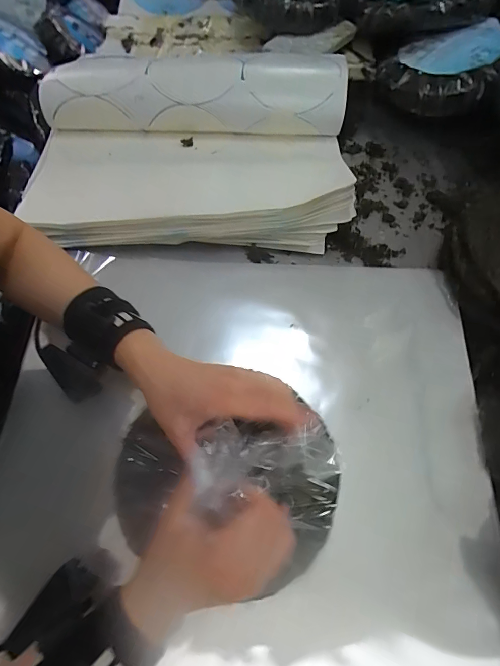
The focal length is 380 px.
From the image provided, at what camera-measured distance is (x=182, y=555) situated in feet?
0.88

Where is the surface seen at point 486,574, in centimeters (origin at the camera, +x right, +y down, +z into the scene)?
(22.0, 22.5, 34.9)

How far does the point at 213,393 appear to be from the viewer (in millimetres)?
314

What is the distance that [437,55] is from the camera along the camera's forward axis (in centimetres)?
55.8

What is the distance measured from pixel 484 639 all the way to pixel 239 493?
25.9cm

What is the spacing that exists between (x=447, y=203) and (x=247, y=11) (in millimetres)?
435

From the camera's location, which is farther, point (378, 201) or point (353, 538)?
point (378, 201)

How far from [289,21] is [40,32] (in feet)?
1.79

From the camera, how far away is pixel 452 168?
1.788 feet

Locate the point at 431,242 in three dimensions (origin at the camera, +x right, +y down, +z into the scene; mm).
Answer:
(241, -121, 500)

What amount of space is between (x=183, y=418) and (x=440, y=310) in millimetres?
326

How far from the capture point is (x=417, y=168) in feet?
1.84

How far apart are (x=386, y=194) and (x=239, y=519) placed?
18.33 inches

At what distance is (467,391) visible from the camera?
1.336 feet

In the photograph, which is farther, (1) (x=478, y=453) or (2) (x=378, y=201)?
(2) (x=378, y=201)

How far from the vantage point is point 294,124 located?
0.52 meters

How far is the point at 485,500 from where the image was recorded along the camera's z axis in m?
0.37

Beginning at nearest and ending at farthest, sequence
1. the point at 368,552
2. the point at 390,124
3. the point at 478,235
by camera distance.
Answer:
the point at 368,552 < the point at 478,235 < the point at 390,124

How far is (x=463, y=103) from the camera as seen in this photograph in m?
0.53

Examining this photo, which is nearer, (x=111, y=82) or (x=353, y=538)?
(x=353, y=538)

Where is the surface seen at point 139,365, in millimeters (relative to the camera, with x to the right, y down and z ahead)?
(-99, 29, 338)

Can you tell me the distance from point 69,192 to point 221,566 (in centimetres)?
54.7

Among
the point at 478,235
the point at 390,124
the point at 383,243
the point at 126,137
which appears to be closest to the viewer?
the point at 478,235
